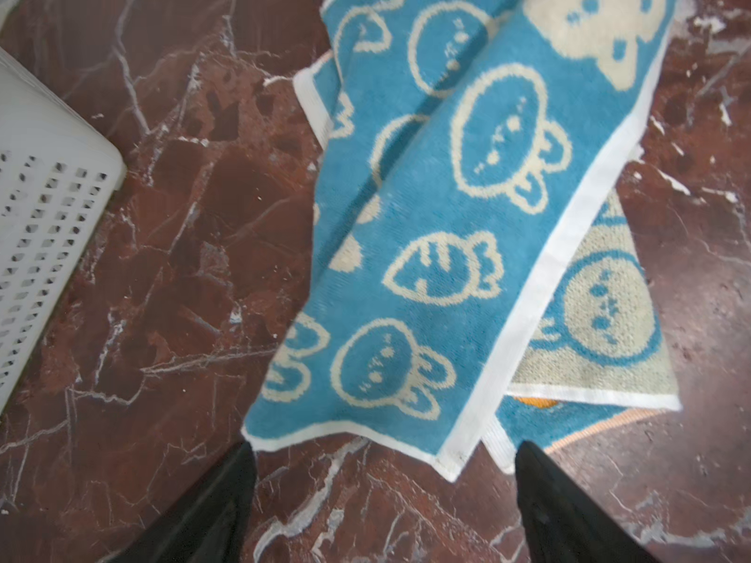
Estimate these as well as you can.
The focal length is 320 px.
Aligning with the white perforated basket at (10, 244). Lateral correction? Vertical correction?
left 23.2 centimetres, up 1.8 centimetres
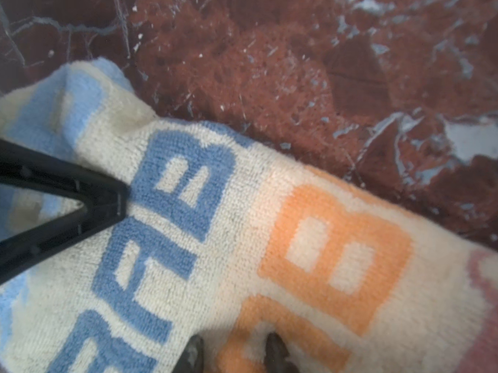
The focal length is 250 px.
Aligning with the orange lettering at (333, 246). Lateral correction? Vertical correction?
right 3.4 centimetres, up 4.1 centimetres
